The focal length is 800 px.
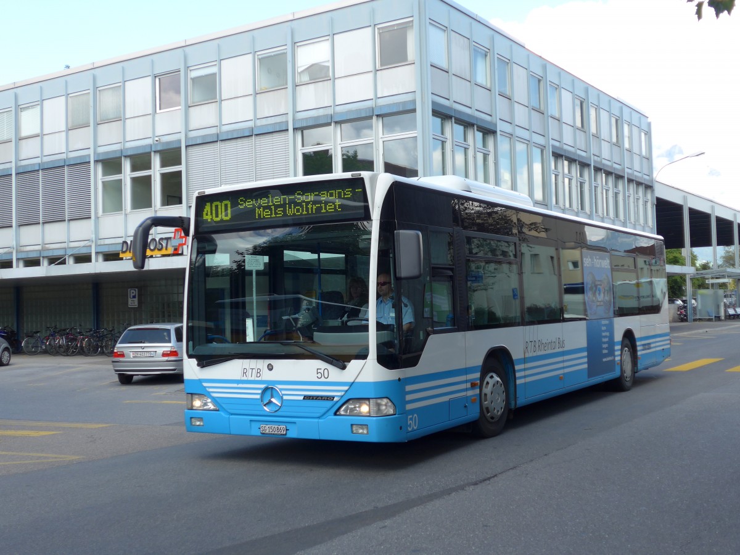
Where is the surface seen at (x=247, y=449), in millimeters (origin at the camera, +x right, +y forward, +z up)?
(-1418, 9289, -1996)

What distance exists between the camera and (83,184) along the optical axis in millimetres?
31281

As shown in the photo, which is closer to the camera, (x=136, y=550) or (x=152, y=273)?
(x=136, y=550)

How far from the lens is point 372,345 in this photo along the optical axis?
7441mm

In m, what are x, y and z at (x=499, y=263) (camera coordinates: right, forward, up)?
(1.56, 9.65, 0.17)

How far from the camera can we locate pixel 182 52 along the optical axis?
2883 cm

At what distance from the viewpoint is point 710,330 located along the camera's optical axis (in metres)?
39.2

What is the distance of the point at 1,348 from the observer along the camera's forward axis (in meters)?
26.7

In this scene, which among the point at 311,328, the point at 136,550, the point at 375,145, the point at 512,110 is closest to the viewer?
the point at 136,550

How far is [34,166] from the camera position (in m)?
32.5

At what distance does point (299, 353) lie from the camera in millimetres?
7727

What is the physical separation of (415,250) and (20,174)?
3003 centimetres

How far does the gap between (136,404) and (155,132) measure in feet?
55.1

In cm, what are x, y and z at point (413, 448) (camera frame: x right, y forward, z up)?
(49, 898, -192)

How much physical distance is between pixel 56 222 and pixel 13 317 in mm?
7020

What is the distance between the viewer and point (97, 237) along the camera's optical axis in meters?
30.8

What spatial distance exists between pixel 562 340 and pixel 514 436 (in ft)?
7.35

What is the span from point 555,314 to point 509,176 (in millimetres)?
18970

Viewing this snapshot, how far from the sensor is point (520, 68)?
30672 millimetres

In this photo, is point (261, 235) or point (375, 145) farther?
point (375, 145)

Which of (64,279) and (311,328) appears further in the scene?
(64,279)

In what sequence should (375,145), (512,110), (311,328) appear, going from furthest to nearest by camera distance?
(512,110) → (375,145) → (311,328)

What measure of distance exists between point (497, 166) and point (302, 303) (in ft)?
71.0
